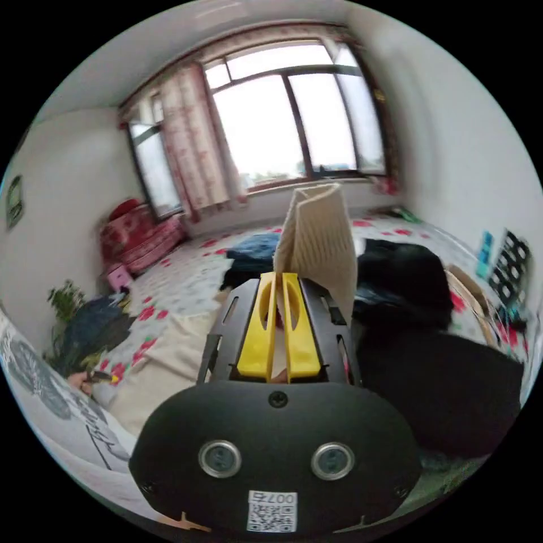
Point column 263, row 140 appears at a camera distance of 1.34 m.
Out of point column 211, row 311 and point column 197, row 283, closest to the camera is point column 211, row 311.
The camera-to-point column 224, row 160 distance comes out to 1.35 m.
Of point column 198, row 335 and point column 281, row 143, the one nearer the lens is point column 198, row 335.
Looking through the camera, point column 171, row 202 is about 1.66 m away.
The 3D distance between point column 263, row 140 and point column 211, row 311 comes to 1.77 m.
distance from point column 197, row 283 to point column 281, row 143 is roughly 1.62 m
